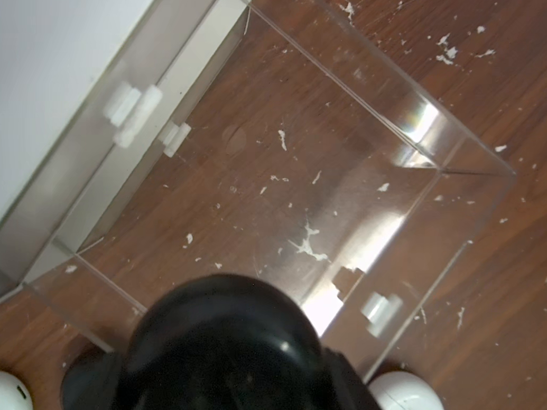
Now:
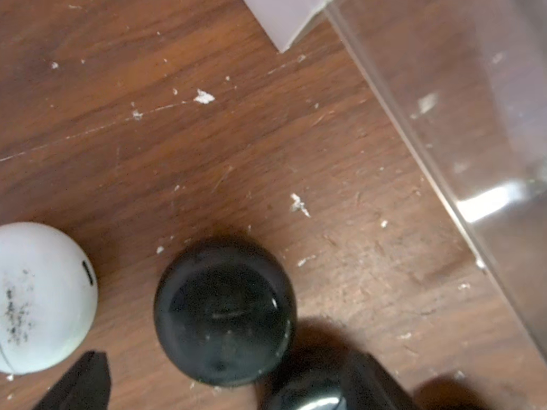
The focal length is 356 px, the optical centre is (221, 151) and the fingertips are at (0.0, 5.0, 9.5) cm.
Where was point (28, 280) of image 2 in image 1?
out of view
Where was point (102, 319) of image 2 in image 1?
out of view
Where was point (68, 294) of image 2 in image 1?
[10, 409]
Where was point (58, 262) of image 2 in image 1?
[1, 392]
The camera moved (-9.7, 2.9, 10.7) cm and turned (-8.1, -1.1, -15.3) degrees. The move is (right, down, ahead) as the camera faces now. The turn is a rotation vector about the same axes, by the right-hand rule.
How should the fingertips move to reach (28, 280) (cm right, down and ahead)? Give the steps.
In image 1: out of view, so can't triangulate
Depth ≈ 11.3 cm
Right of the camera ≈ -6.1 cm
Down from the camera ≈ 3.8 cm
From the fingertips = (right, down, depth) − fingertips = (-6.1, 3.8, 11.3) − (0.0, 5.0, 9.5) = (-6.1, -1.2, 1.8) cm
Between the fingers? no
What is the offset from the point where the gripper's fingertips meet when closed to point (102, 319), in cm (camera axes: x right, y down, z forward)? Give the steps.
In image 1: out of view, so can't triangulate
Depth ≈ 13.6 cm
Right of the camera ≈ -4.5 cm
Down from the camera ≈ 6.0 cm
From the fingertips = (right, down, depth) − fingertips = (-4.5, 6.0, 13.6) − (0.0, 5.0, 9.5) = (-4.5, 1.0, 4.1) cm
Between the fingers? no
